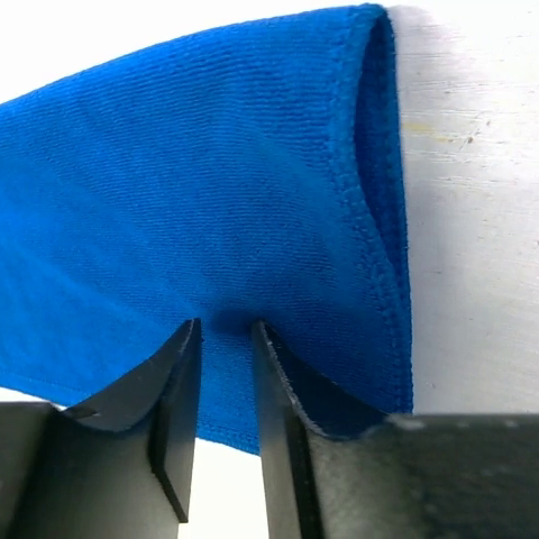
Q1. Estimate the straight-line distance from the gripper tips to the blue cloth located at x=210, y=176. In cm, please. Answer in a sentence.
A1. The distance from the fingertips to the blue cloth is 5.2 cm.

